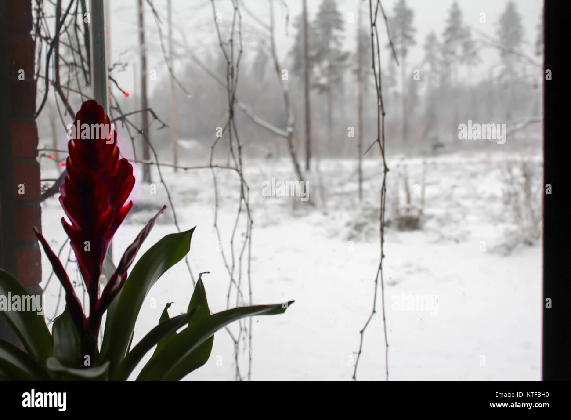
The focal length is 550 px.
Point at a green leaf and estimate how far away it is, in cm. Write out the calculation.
Position in the image: (195, 338)
Opposite edges: (137, 378), (292, 300)
Size in pixels = √((292 - 137)² + (378 - 300)²) = 174 px
Physical size ≈ 20.7 cm
Depth = focal length × physical size / size in pixels = 550 × 20.7 / 174 = 65.4 cm
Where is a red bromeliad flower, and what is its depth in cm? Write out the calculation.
Position in the image: (93, 213)
Opposite edges: (92, 334), (97, 103)
Size in pixels = √((97 - 92)² + (334 - 103)²) = 231 px
Physical size ≈ 26.5 cm
Depth = focal length × physical size / size in pixels = 550 × 26.5 / 231 = 63.1 cm
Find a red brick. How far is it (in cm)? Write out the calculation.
Position in the image: (21, 57)
Opposite edges: (19, 38), (22, 81)
Size in pixels = √((22 - 19)² + (81 - 38)²) = 43 px
Physical size ≈ 6.6 cm
Depth = focal length × physical size / size in pixels = 550 × 6.6 / 43 = 84.4 cm
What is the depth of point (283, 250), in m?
1.098
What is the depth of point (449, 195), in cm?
123.9
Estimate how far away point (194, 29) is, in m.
1.063
